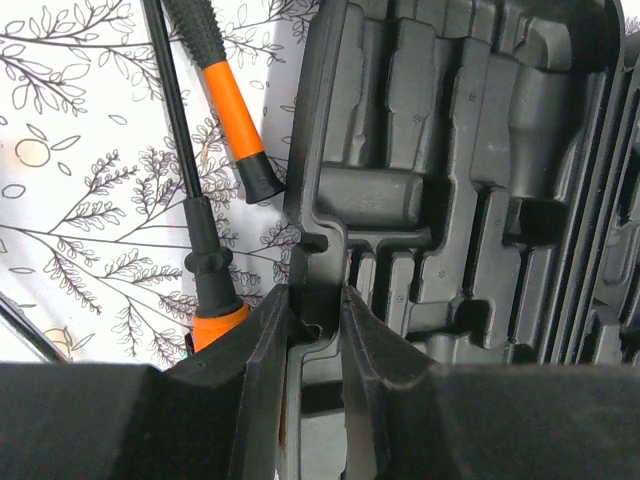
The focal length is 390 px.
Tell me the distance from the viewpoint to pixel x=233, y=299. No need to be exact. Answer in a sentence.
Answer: Pixel x=233, y=299 appears at a camera distance of 0.14 m.
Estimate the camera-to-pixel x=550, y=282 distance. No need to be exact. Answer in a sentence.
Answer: Pixel x=550, y=282 is at a depth of 0.19 m.
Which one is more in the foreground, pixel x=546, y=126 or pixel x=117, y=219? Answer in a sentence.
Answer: Looking at pixel x=546, y=126 and pixel x=117, y=219, the camera sits closer to pixel x=117, y=219.
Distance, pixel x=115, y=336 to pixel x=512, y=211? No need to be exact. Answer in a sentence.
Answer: The distance of pixel x=115, y=336 from pixel x=512, y=211 is about 0.18 m.
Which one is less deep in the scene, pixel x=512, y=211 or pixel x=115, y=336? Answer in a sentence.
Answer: Weighing pixel x=512, y=211 against pixel x=115, y=336 for camera distance, the nearer is pixel x=115, y=336.
